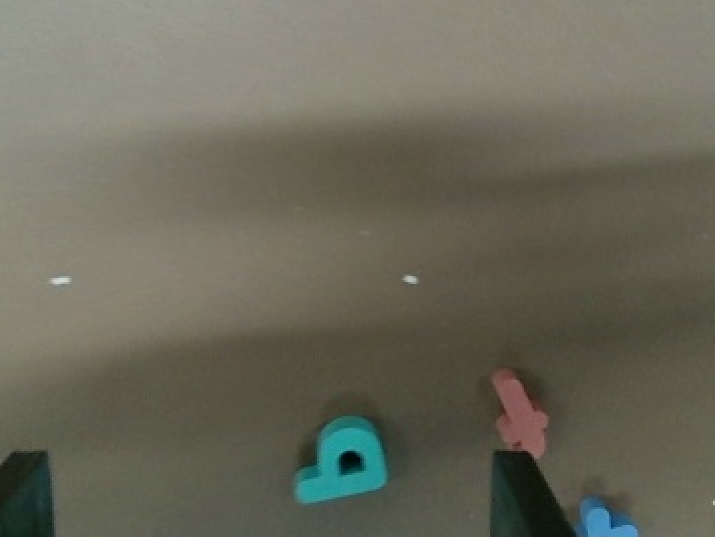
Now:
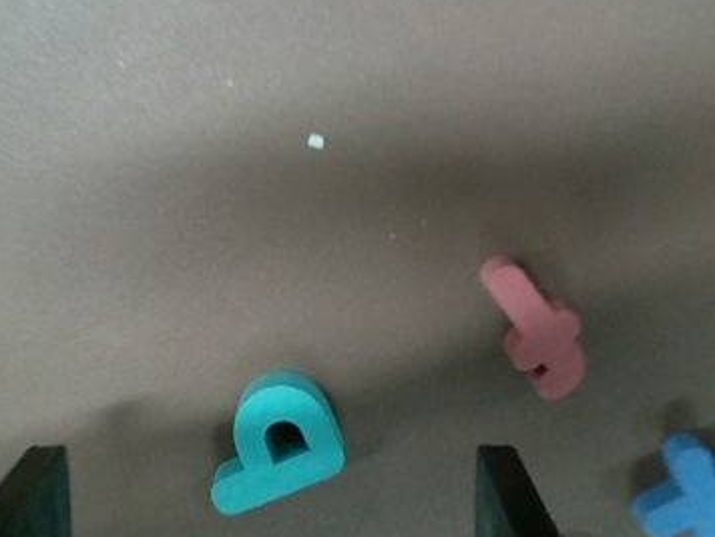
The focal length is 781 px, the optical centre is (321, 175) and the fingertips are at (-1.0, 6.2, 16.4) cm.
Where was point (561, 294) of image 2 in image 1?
[540, 400]
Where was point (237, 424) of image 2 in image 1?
[321, 446]
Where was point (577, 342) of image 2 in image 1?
[544, 432]
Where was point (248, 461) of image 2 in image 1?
[323, 471]
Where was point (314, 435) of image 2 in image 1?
[370, 461]
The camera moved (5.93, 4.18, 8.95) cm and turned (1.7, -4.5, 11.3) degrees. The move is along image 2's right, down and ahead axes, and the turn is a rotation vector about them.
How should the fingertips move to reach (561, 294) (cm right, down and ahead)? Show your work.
Same point in image 1: (540, 400)
Lens distortion: small
With the camera's turn undone = (540, 400) rotated by (-1.7, 4.5, -11.3) degrees = (654, 377)
Shift in x = 654 − 561 = 93 px
Pixels from centre = 654 − 321 = 333 px
Depth = (focal length × move right − pixels from centre × move ahead) / shift = (781 × 5.93 − 333 × 8.95) / 93 = (4631.33 − 2980.35) / 93 = 1650.98 / 93 = 17.8 cm
Right of the camera = (x − centre x) × depth / focal length = (561 − 321) × 17.8 / 781 = 5.5 cm
Down from the camera = (y − centre y) × depth / focal length = (294 − 175) × 17.8 / 781 = 2.7 cm
From the fingertips = (right, down, depth) − fingertips = (5.5, 2.7, 17.8) − (-1.0, 6.2, 16.4) = (6.5, -3.5, 1.4) cm
Would the fingertips close on that exact spot? no
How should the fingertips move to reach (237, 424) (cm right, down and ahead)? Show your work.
Same point in image 1: (321, 446)
Lens distortion: small
With the camera's turn undone = (321, 446) rotated by (-1.7, 4.5, -11.3) degrees = (439, 462)
Shift in x = 439 − 237 = 202 px
Pixels from centre = 439 − 321 = 118 px
Depth = (focal length × move right − pixels from centre × move ahead) / shift = (781 × 5.93 − 118 × 8.95) / 202 = (4631.33 − 1056.1) / 202 = 3575.23 / 202 = 17.7 cm
Right of the camera = (x − centre x) × depth / focal length = (237 − 321) × 17.7 / 781 = -1.9 cm
Down from the camera = (y − centre y) × depth / focal length = (424 − 175) × 17.7 / 781 = 5.6 cm
From the fingertips = (right, down, depth) − fingertips = (-1.9, 5.6, 17.7) − (-1.0, 6.2, 16.4) = (-0.9, -0.6, 1.3) cm
Would the fingertips close on that exact spot? maybe
